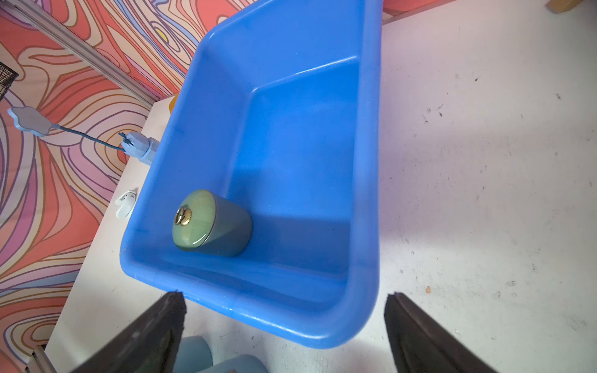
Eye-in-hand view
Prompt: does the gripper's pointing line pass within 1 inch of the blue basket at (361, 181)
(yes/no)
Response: No.

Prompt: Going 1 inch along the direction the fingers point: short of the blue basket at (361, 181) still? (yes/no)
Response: Yes.

